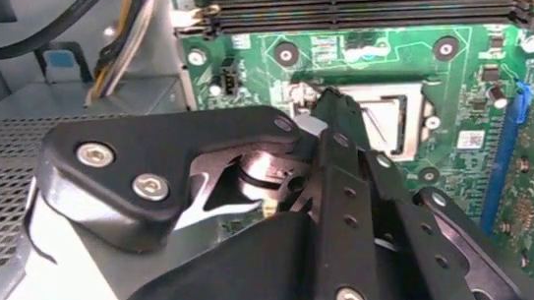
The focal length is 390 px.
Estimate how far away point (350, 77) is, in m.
0.20
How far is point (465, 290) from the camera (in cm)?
8.0
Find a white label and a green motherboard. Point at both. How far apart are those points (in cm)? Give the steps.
White label: at (469, 139), depth: about 21.1 cm
Green motherboard: at (432, 28), depth: about 18.0 cm
Offset across the image: about 6.0 cm
Depth offset = 21.1 - 18.0 = 3.1 cm
Distance = sqrt(offset across the image^2 + depth offset^2) = sqrt(6.0^2 + 3.1^2) = 6.8 cm
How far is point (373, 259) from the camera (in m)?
0.08
